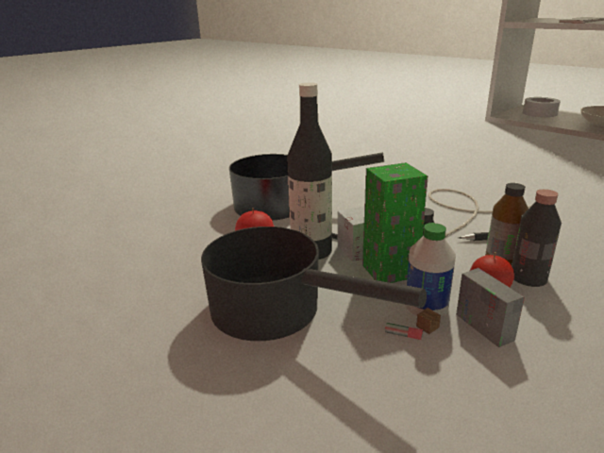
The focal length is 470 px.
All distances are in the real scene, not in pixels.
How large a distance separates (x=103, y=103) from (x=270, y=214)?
155.7 cm

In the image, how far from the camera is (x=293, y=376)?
1.943 ft

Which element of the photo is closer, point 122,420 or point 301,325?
point 122,420

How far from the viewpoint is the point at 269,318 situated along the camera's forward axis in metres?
0.64

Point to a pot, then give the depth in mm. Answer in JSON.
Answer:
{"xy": [276, 189], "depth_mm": 969}

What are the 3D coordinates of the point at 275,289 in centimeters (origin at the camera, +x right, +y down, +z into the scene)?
(-3.5, 8.2, 61.7)

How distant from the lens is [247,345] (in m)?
0.65

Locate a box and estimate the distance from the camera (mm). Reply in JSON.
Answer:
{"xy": [489, 307], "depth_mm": 627}

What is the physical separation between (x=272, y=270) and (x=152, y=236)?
0.990ft

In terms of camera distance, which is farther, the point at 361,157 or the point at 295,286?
the point at 361,157

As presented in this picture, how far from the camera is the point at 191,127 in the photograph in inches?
67.96

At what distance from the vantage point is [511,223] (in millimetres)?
774

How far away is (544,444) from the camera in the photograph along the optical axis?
1.619 ft

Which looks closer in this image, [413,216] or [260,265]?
[413,216]

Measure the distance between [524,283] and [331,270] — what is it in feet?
1.02

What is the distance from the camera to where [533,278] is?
2.450ft

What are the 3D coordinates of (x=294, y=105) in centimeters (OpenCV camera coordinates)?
(-3.0, -52.1, 202.7)

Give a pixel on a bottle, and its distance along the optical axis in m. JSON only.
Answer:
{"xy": [310, 175], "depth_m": 0.775}

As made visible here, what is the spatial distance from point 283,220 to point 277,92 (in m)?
1.44

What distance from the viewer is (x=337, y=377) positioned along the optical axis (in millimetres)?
589
